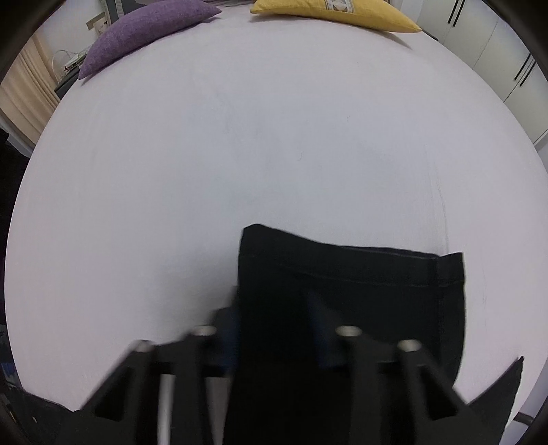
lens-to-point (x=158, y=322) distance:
5 inches
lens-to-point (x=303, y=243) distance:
5 inches
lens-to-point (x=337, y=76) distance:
8 inches
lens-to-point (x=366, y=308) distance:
5 inches
